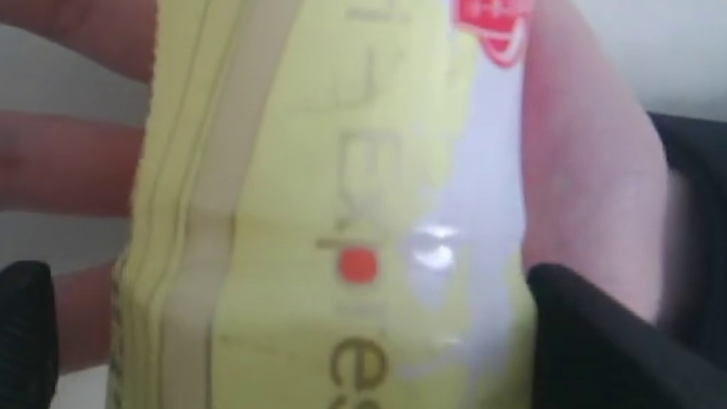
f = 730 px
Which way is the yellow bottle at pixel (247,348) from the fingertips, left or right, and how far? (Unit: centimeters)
0.4cm to the left.
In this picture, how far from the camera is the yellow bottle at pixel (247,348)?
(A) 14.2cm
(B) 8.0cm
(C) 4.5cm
B
